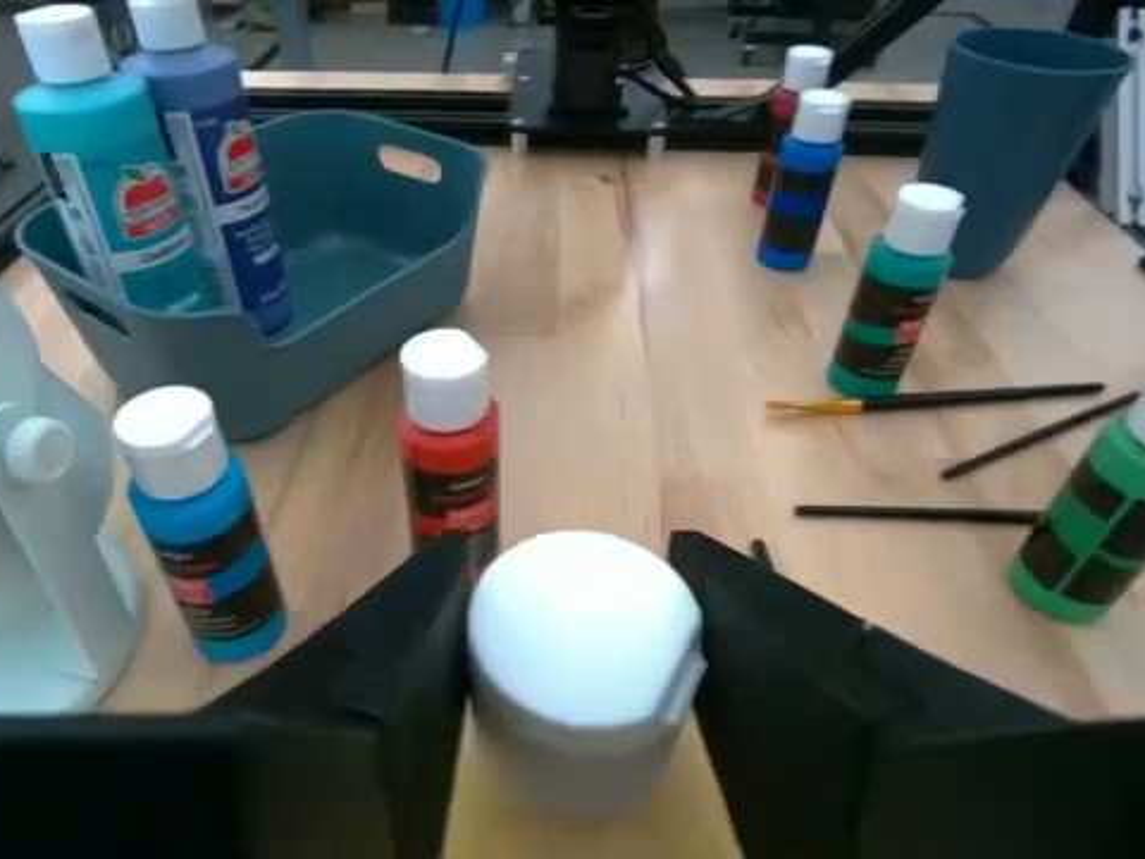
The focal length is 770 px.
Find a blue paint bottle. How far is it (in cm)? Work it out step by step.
Pixel: (814, 141)
Edge pixels: (775, 269), (829, 91)
Size in pixels = sqrt((829 - 775)^2 + (269 - 91)^2) = 186 px
True size ≈ 10.1 cm
Depth = focal length * true size / size in pixels = 770 * 10.1 / 186 = 41.8 cm
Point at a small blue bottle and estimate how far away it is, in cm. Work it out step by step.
Pixel: (189, 492)
Edge pixels: (150, 544), (252, 503)
Size in pixels = sqrt((252 - 150)^2 + (544 - 503)^2) = 110 px
True size ≈ 3.1 cm
Depth = focal length * true size / size in pixels = 770 * 3.1 / 110 = 21.7 cm
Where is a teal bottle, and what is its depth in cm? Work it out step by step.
Pixel: (910, 261)
Edge pixels: (850, 394), (940, 186)
Size in pixels = sqrt((940 - 850)^2 + (394 - 186)^2) = 227 px
True size ≈ 10.0 cm
Depth = focal length * true size / size in pixels = 770 * 10.0 / 227 = 33.9 cm
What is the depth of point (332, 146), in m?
0.456
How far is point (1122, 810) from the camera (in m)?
0.037
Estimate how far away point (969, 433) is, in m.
0.361
